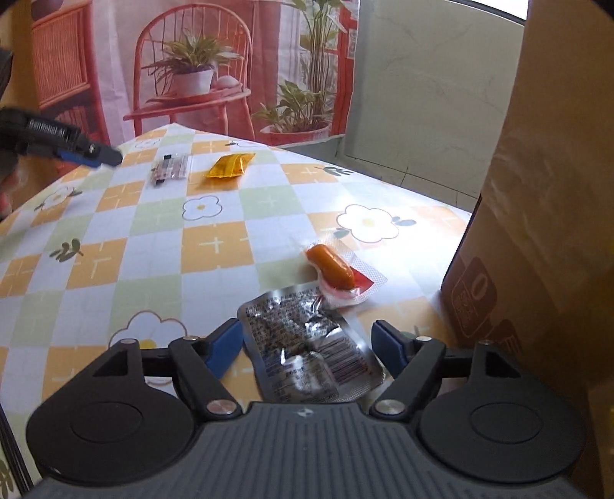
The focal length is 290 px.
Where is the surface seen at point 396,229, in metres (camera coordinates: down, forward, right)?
(-0.025, 0.249, 0.083)

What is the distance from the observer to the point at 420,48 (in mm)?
984

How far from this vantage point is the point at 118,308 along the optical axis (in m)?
0.169

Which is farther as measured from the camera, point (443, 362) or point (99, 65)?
point (99, 65)

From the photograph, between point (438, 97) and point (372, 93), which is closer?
point (438, 97)

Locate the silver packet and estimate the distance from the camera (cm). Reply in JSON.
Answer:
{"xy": [307, 345], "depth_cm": 15.5}

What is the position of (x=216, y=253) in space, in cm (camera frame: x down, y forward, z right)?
(-0.3, 21.4, -6.8)

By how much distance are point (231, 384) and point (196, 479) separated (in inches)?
4.51

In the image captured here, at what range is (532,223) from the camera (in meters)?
0.095

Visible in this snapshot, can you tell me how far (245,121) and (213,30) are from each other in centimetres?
37.4

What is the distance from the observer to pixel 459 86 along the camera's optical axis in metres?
1.008

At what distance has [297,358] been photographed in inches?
5.91

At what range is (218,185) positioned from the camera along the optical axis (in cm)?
28.8

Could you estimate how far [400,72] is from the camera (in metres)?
1.106

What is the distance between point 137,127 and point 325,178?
2.552 ft

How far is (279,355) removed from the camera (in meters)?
0.152

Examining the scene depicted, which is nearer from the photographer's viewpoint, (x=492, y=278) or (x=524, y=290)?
(x=524, y=290)

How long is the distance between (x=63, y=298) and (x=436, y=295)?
29.1cm
